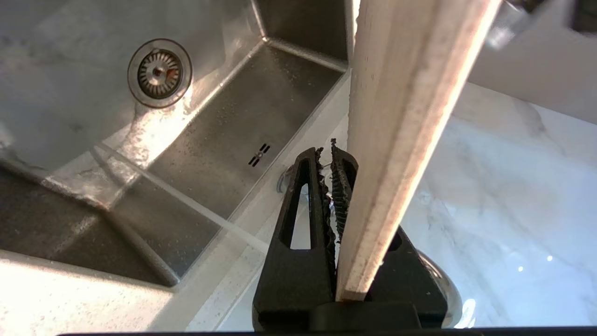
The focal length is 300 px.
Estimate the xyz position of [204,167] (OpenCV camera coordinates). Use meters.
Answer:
(-0.170, -0.003, 0.544)

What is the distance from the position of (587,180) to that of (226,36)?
2.367 ft

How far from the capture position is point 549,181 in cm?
54.7

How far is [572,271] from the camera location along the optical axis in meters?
0.47

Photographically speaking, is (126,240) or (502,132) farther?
(502,132)

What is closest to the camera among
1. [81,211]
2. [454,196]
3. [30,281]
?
[30,281]

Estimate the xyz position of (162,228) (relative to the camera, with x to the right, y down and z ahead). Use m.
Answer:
(-0.231, 0.100, 0.506)

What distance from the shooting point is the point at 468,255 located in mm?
510

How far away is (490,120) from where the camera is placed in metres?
0.63

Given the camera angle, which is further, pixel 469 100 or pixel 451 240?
pixel 469 100

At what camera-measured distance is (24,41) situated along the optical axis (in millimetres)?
346

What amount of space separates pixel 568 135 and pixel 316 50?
52.8 centimetres

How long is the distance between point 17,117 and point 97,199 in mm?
176

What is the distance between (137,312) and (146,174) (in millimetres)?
244

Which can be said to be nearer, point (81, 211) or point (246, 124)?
point (81, 211)

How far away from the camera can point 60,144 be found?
42.3cm

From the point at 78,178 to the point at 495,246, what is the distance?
27.27 inches

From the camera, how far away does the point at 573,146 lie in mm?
571

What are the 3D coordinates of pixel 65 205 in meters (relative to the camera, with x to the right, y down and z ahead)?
(-0.338, 0.052, 0.430)

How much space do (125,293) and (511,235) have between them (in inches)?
23.61

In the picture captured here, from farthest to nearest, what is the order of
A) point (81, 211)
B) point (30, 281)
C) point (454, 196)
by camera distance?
point (454, 196) → point (81, 211) → point (30, 281)

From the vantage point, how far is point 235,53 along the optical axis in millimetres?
610

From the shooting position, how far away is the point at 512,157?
0.58 m
